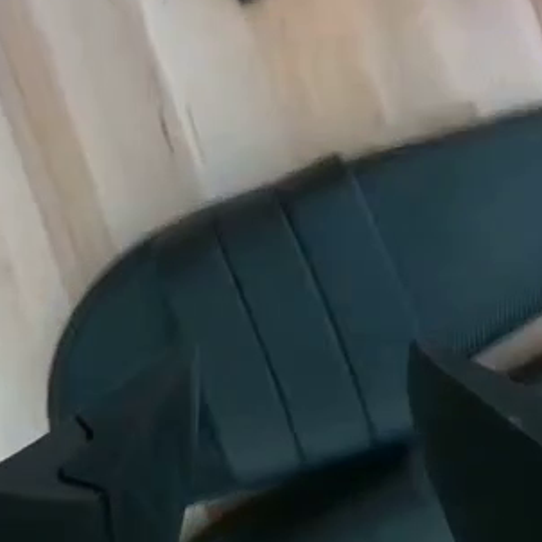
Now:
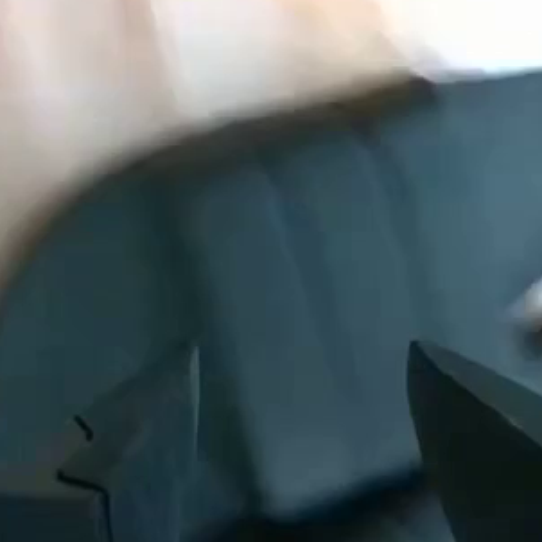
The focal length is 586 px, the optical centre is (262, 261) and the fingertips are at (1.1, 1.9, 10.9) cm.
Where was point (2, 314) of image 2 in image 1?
[75, 339]
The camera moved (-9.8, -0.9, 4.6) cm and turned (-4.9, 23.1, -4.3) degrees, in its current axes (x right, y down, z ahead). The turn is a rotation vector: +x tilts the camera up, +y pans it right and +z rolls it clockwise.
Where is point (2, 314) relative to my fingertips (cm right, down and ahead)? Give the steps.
Match in image 1: (75, 339)
Lens distortion: small
Corrected for the turn = (75, 339) rotated by (4.9, -23.1, 4.3) degrees = (-246, 273)
Shift in x = -246 - 2 = -248 px
Pixels from centre = -246 - 262 = -508 px
Depth = (focal length * move right - pixels from centre * move ahead) / shift = (586 * (-9.8) - (-508) * 4.6) / (-248) = (-5742.8 - (-2336.8)) / (-248) = -3406 / (-248) = 13.7 cm
Right of the camera = (x - centre x) * depth / focal length = (2 - 262) * 13.7 / 586 = -6.1 cm
Down from the camera = (y - centre y) * depth / focal length = (314 - 261) * 13.7 / 586 = 1.2 cm
Offset = (right, down, depth) - fingertips = (-6.1, 1.2, 13.7) - (1.1, 1.9, 10.9) = (-7.2, -0.7, 2.8) cm
Would the fingertips close on that exact spot? no
